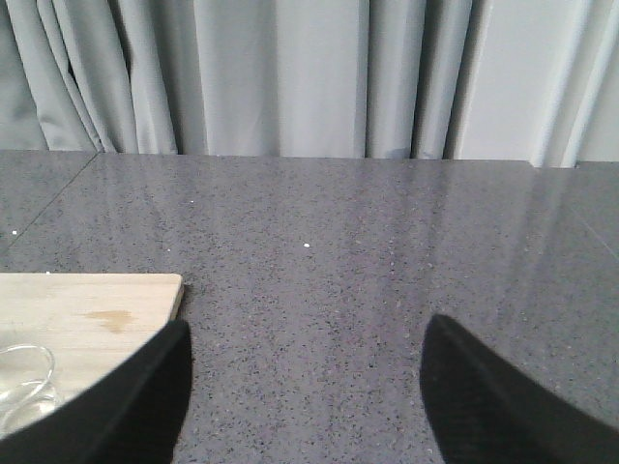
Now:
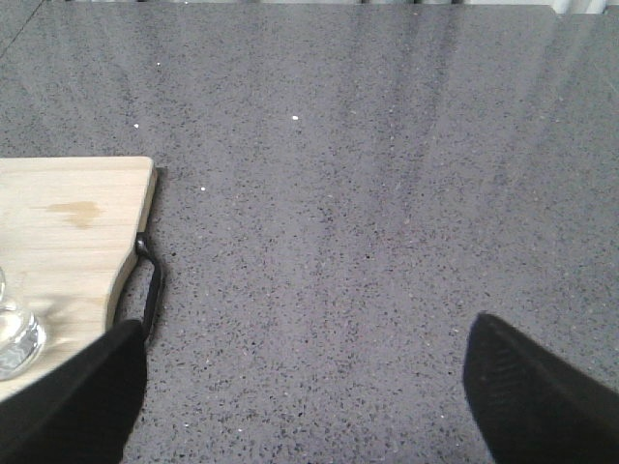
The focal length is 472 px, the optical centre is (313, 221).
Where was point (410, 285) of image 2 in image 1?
[411, 393]
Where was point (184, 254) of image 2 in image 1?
[202, 360]
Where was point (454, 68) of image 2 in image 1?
[445, 208]
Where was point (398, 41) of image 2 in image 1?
[397, 186]
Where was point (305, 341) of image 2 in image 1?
[311, 443]
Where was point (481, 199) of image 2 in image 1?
[474, 318]
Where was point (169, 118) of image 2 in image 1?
[198, 244]
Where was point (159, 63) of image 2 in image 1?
[192, 201]
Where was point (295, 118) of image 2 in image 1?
[307, 246]
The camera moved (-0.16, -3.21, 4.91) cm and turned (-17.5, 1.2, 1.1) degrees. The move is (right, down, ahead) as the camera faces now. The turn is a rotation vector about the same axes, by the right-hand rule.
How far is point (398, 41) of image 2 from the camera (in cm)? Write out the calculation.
Same point in image 1: (397, 186)
Lens distortion: small
Corrected for the turn = (397, 186) rotated by (17.5, -1.2, -1.1) degrees = (390, 32)
Disparity in y = 32 - 41 = -9 px, too small to triangulate
Depth by eye ≈ 57.3 cm
